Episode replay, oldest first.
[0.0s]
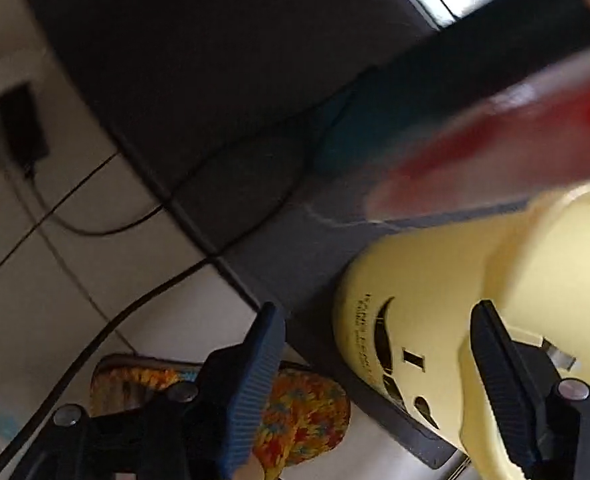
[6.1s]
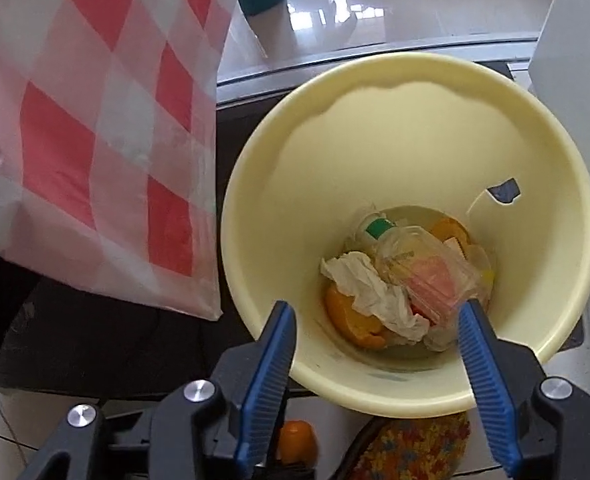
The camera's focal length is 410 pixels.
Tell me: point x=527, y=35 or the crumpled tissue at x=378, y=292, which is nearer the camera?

The crumpled tissue at x=378, y=292 sits closer.

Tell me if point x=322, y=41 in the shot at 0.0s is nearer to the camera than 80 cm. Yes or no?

Yes

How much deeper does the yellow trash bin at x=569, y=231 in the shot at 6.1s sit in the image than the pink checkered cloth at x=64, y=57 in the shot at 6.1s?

The gap is 4.8 cm.

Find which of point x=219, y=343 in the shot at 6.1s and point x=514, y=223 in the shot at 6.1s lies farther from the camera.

Point x=219, y=343 in the shot at 6.1s is the farther one.

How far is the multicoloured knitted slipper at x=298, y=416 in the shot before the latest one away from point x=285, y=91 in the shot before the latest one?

Around 31.5 cm, point to point.

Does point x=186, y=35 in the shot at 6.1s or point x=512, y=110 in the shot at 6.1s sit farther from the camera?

Probably point x=186, y=35 in the shot at 6.1s.

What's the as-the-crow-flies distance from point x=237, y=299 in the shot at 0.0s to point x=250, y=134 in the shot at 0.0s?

15.9 cm

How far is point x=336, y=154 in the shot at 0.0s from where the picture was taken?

It's 38.3 cm away.

